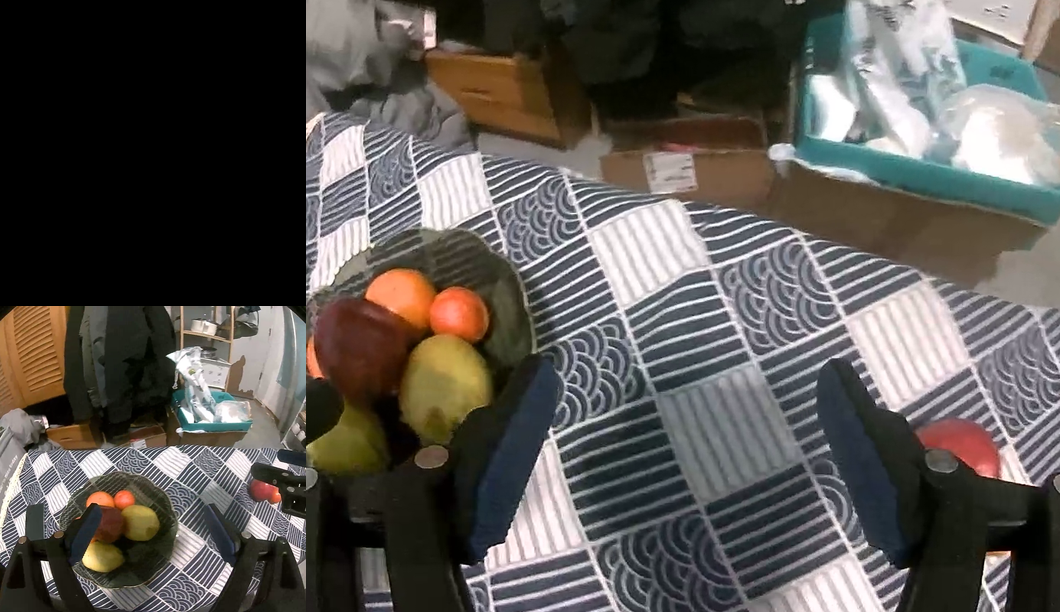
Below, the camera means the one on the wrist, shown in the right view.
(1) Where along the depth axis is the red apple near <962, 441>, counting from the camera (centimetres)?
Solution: 23.2 cm
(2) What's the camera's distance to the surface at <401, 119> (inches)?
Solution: 29.6 in
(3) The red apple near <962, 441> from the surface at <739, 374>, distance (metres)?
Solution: 0.150 m
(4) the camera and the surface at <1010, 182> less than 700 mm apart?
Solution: yes
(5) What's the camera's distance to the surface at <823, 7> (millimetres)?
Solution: 494 mm
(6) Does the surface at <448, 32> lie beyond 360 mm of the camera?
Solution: yes
